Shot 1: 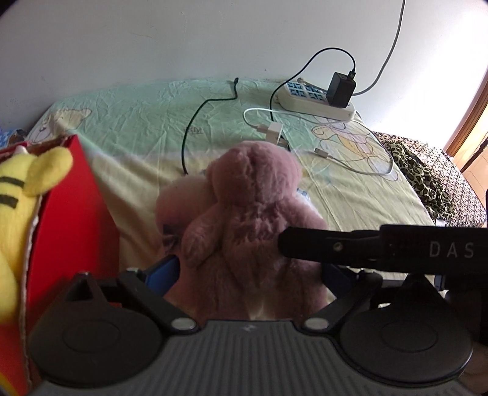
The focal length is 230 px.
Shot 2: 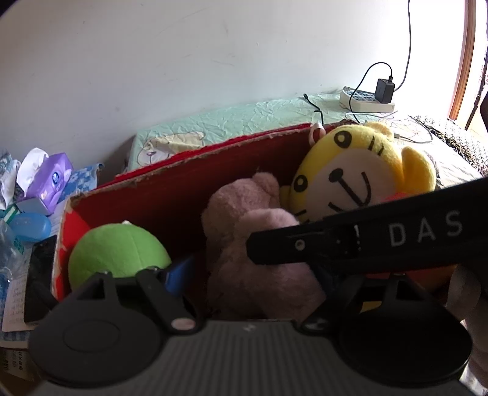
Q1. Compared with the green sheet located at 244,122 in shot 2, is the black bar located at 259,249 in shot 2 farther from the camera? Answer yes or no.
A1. no

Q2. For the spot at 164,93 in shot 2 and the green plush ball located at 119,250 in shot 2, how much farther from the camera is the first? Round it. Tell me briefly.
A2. Roughly 15 inches farther from the camera.

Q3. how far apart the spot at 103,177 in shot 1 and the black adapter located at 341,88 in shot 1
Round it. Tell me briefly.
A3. roughly 17 inches

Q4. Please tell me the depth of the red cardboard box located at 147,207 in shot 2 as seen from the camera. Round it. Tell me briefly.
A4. Approximately 7 inches.

